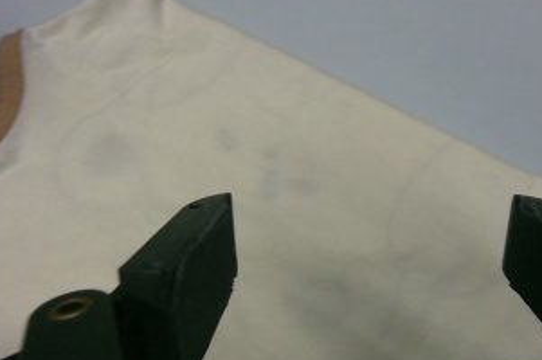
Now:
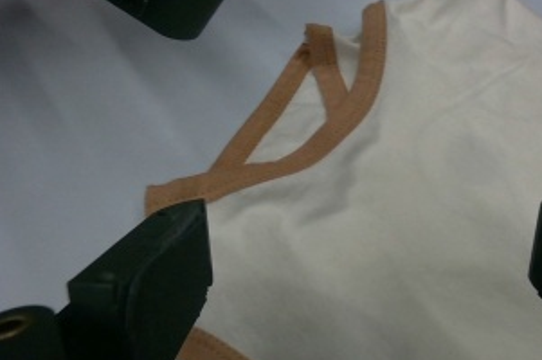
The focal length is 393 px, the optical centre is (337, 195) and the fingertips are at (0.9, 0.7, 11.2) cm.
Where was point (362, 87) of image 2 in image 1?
out of view
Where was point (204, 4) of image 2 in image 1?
out of view
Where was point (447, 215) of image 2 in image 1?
[77, 212]
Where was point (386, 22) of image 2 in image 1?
[21, 50]
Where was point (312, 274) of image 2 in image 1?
out of view
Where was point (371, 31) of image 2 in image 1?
[3, 61]
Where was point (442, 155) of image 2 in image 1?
[80, 159]
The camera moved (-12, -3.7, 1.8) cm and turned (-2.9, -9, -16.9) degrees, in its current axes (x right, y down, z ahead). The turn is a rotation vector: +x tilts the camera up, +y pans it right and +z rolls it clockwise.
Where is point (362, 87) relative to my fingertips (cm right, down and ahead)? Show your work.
In image 1: out of view, so can't triangulate
Depth by eye ≈ 17.5 cm
Right of the camera = (x - centre x) × depth / focal length = (362 - 337) × 17.5 / 393 = 1.1 cm
Down from the camera = (y - centre y) × depth / focal length = (87 - 195) × 17.5 / 393 = -4.8 cm
Offset = (right, down, depth) - fingertips = (1.1, -4.8, 17.5) - (0.9, 0.7, 11.2) = (0.2, -5.5, 6.3) cm
Between the fingers? no
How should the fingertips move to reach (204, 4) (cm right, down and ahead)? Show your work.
In image 1: out of view, so can't triangulate
Depth by eye ≈ 12.3 cm
Right of the camera = (x - centre x) × depth / focal length = (204 - 337) × 12.3 / 393 = -4.2 cm
Down from the camera = (y - centre y) × depth / focal length = (4 - 195) × 12.3 / 393 = -6.0 cm
Offset = (right, down, depth) - fingertips = (-4.2, -6.0, 12.3) - (0.9, 0.7, 11.2) = (-5.1, -6.7, 1.1) cm
Between the fingers? no
